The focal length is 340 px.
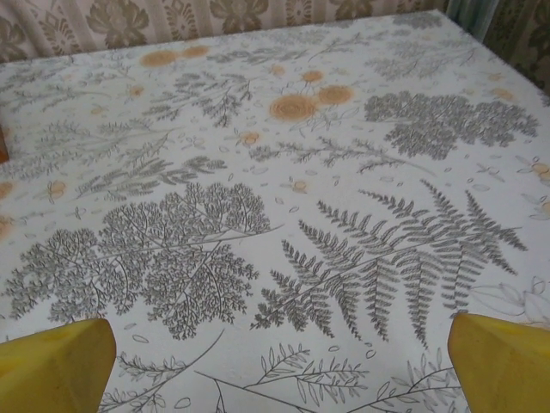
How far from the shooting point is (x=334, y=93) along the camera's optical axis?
30.2 centimetres

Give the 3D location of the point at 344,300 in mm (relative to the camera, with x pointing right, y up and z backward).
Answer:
(35, -49, -174)

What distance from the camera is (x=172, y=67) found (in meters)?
0.353

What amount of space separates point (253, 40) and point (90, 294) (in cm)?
32.3

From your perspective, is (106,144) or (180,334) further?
(106,144)

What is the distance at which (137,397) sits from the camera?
0.149m

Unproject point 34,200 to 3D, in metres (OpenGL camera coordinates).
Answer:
(-0.172, 0.004, -0.235)

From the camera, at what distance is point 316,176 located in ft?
0.769

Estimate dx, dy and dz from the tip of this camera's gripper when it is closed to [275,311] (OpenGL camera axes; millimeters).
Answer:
(-2, -18, -79)

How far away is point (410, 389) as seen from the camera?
0.145 metres

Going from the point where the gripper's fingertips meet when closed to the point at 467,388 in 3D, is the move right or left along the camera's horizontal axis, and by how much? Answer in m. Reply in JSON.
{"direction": "right", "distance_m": 0.048}

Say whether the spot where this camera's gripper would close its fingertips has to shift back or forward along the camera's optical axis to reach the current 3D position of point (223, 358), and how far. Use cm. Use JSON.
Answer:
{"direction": "forward", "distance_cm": 6.5}

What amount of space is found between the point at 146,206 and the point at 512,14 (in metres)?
0.443

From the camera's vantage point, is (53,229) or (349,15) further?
(349,15)

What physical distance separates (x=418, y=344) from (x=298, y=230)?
8.8cm

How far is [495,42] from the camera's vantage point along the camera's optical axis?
1.330ft

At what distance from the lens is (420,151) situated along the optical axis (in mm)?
245

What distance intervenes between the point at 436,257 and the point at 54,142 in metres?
0.303

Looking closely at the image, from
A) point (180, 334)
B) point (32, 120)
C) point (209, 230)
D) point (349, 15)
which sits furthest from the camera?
point (349, 15)

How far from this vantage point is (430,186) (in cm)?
22.2

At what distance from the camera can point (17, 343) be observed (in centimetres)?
7.7

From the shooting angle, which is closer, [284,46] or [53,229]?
[53,229]

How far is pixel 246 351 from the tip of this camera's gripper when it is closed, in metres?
0.076

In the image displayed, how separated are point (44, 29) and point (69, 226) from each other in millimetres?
299

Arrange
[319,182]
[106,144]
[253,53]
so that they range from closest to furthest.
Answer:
1. [319,182]
2. [106,144]
3. [253,53]

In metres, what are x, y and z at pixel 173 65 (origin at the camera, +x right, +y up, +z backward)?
(-0.111, 0.149, -0.355)

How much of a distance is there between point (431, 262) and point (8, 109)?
0.388m
